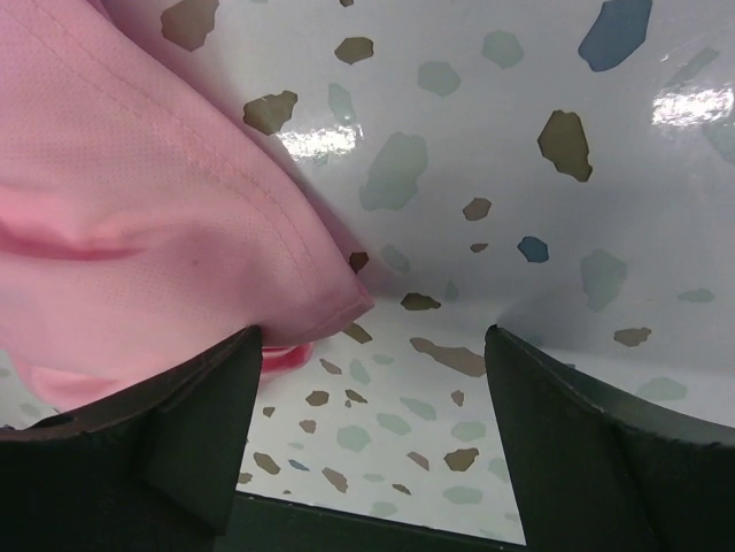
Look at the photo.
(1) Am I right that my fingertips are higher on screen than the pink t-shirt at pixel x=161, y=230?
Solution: No.
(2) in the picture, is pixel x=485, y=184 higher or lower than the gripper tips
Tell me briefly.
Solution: In the picture, pixel x=485, y=184 appears higher than the gripper tips.
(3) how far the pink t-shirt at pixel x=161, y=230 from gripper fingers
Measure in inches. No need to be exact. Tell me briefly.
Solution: Estimated at 3 inches.
